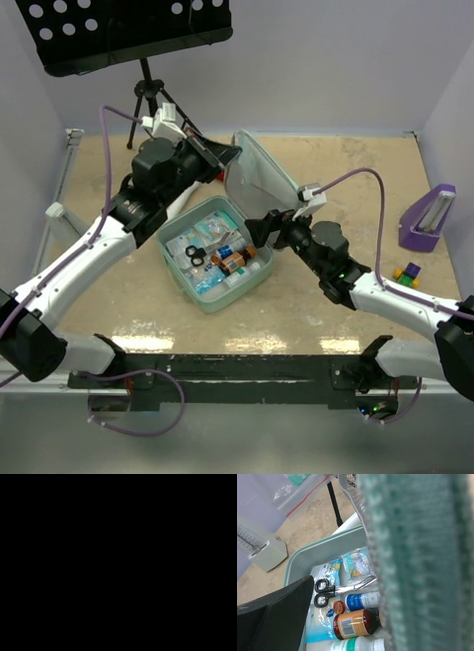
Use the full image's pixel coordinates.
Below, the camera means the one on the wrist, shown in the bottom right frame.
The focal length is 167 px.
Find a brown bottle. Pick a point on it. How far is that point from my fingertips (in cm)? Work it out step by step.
Where the fingertips would meet: pixel (359, 578), depth ≈ 14.9 cm
Brown bottle: pixel (354, 623), depth ≈ 27.3 cm
Ahead = object depth − fingertip depth = 27.3 − 14.9 = 12.4 cm
Right of the fingertips ≈ -0.9 cm
Down from the fingertips ≈ 8.9 cm
Distance = √(ahead² + right² + down²) = √(12.4² + (-0.9)² + 8.9²) = 15.3 cm
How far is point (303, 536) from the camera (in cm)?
55.3
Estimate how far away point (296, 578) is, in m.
0.38
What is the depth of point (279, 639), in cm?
8.9
